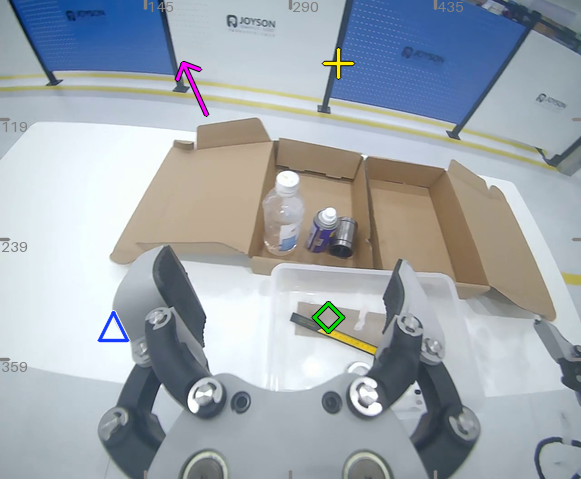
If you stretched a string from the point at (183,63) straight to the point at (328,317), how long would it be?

271.9 centimeters

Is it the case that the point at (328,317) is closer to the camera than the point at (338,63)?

Yes

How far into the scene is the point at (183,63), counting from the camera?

199.2 centimeters

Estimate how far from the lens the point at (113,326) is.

35.0 centimeters

